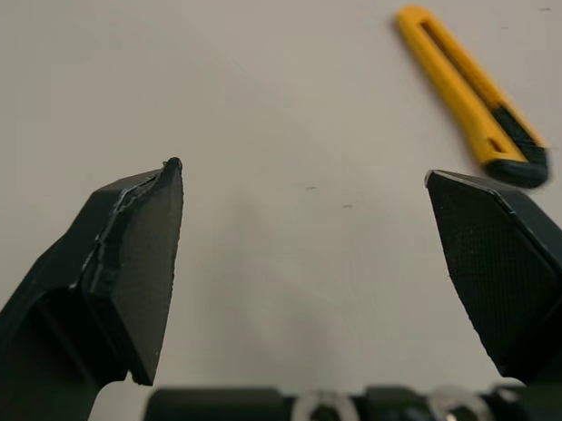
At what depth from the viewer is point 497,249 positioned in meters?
0.067

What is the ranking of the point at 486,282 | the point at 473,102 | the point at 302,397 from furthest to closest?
the point at 473,102 → the point at 486,282 → the point at 302,397

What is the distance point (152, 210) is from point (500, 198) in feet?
0.226

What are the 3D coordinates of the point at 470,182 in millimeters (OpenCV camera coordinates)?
(42, -6, 78)

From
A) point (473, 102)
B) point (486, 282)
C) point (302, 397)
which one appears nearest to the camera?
point (302, 397)

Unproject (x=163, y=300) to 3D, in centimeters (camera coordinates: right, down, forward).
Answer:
(-2.6, 2.0, 7.8)

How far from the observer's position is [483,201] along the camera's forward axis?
0.072m

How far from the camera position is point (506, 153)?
185 mm

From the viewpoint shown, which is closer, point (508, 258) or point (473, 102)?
point (508, 258)

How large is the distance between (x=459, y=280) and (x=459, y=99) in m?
0.164

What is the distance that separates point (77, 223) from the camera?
2.46 inches

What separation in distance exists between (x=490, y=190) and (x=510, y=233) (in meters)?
0.011

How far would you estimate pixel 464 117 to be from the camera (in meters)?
0.203

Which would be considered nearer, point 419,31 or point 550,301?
point 550,301

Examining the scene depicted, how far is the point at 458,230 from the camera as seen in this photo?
0.082m

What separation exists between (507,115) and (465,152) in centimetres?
3.8

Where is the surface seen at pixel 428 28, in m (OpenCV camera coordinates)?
(0.103, -0.127, 0.244)

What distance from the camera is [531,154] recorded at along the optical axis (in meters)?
0.185

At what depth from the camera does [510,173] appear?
181 millimetres

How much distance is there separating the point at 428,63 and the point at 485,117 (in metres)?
0.054

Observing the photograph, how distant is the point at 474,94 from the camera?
212mm

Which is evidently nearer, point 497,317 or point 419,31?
point 497,317
